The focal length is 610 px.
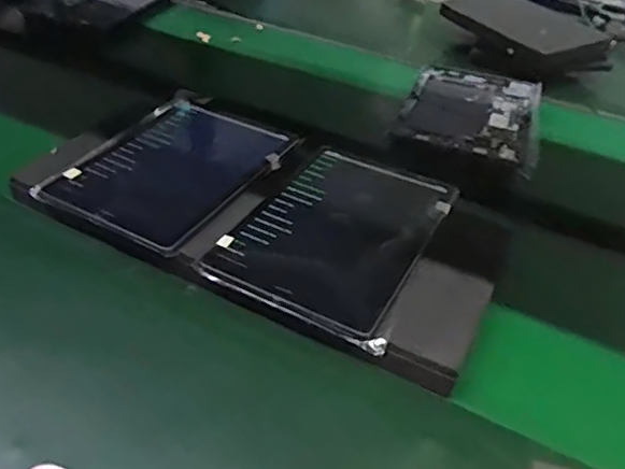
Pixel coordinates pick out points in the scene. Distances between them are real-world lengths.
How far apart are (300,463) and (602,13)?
110.0cm

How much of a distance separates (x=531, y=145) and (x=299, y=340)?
42.0 cm

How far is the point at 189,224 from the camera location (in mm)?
579

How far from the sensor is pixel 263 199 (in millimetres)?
627

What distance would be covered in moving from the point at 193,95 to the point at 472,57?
1.622ft

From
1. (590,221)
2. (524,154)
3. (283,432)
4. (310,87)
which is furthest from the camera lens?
(310,87)

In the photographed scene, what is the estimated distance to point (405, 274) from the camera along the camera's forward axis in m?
0.551

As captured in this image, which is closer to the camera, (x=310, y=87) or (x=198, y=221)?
(x=198, y=221)

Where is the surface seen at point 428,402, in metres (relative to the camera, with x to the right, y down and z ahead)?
(0.098, 0.143, 0.522)

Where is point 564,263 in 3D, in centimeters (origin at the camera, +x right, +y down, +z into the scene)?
(27.8, 3.2, 68.9)

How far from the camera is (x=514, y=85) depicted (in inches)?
35.80

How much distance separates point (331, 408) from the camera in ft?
1.768

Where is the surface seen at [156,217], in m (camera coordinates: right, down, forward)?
(-0.156, -0.017, 0.600)

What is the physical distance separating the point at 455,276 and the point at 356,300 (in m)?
0.104

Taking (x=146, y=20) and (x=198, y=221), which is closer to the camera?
(x=198, y=221)

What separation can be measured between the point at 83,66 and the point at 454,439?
3.167 feet

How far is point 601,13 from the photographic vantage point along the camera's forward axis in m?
1.221

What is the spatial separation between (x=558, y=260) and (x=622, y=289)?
7.0 cm

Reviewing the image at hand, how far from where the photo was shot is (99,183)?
0.629 m

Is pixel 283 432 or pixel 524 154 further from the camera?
pixel 524 154

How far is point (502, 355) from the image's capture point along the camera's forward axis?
1.750 feet

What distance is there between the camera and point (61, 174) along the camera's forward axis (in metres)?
0.616

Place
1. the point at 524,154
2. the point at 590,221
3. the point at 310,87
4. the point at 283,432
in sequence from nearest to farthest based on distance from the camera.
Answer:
1. the point at 283,432
2. the point at 590,221
3. the point at 524,154
4. the point at 310,87
